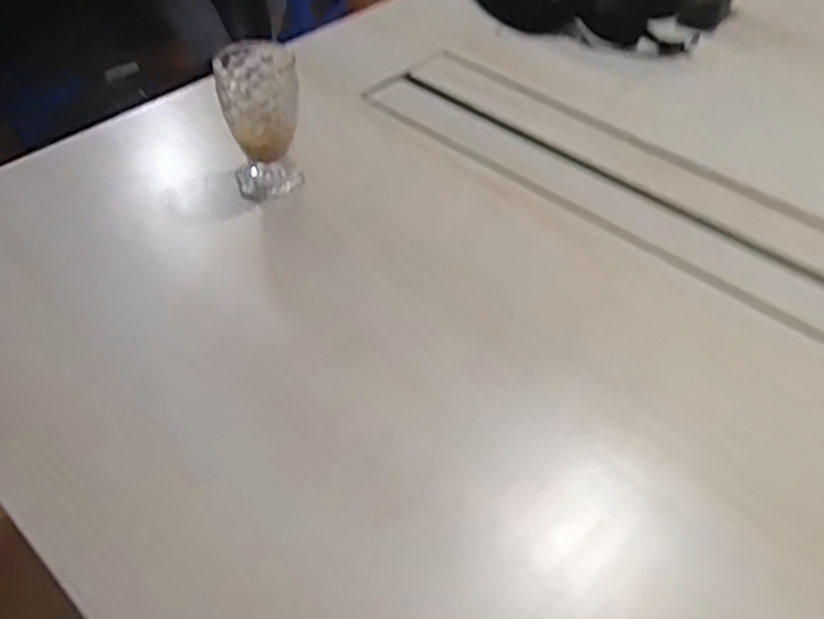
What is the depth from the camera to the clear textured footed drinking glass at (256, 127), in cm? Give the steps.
Edges: (248, 39), (274, 198)
Real span across the line of sight ~ 15.5 cm
Span in the image = sqrt((274 - 248)**2 + (198 - 39)**2) = 161 px
Focal length ~ 760 px
Depth = focal length * real span / span in the image = 760 * 15.5 / 161 = 73.2 cm
